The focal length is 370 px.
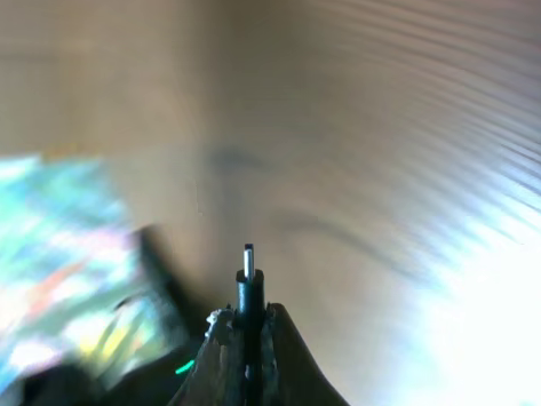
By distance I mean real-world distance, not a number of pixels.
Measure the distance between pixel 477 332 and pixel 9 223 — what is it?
34.48 inches

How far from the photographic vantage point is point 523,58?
0.383ft

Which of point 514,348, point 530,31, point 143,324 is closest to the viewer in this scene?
point 530,31

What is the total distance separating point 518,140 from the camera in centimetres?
12.2

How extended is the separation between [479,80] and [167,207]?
0.330 m

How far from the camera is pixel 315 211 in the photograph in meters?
0.204

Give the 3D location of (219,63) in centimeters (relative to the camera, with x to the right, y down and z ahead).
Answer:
(-3.6, -9.7, 25.5)

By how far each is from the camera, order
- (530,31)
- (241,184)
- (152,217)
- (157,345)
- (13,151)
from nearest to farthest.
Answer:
(530,31)
(241,184)
(157,345)
(152,217)
(13,151)

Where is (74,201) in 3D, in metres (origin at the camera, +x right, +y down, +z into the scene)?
(-0.443, -0.002, 0.805)

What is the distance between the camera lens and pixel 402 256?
0.165 meters

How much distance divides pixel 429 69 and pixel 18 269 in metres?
0.956

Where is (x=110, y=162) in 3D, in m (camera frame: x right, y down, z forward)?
(-0.258, -0.064, 0.577)

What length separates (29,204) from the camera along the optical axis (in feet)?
2.457

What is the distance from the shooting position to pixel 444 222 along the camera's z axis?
14.7cm

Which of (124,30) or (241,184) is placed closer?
(241,184)

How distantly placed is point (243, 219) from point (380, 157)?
0.419ft

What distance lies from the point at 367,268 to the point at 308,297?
5.4 centimetres

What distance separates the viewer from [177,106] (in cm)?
32.6

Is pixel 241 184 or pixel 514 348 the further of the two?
pixel 241 184

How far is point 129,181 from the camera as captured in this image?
0.502 metres

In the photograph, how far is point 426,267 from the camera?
157 mm

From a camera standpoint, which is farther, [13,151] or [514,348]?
[13,151]
